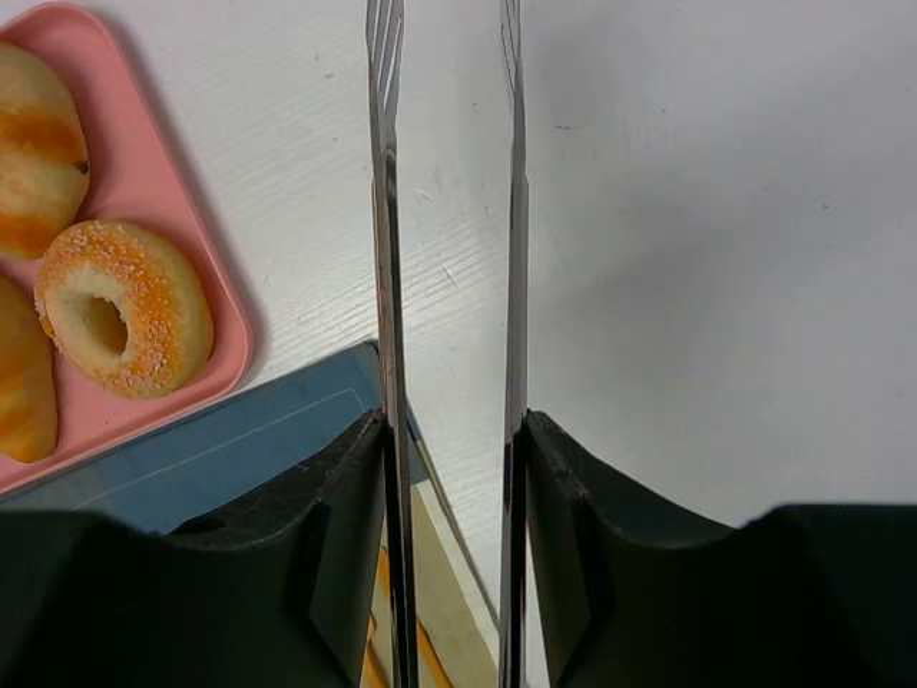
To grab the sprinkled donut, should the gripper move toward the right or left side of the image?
left
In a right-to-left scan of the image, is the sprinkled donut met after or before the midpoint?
after
